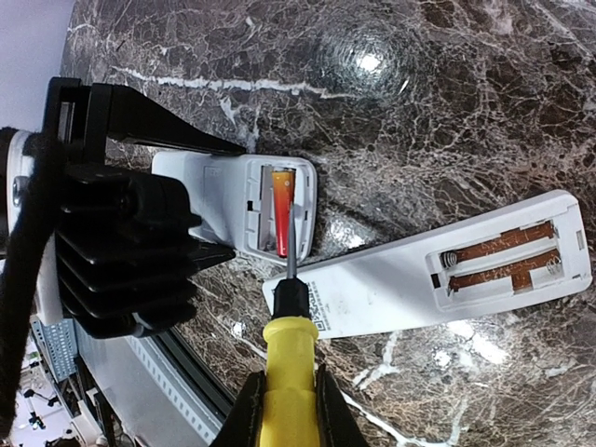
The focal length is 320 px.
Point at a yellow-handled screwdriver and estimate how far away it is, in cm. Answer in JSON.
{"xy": [291, 426], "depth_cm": 6.5}
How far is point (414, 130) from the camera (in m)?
0.124
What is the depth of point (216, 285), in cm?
22.2
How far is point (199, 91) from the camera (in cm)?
19.7
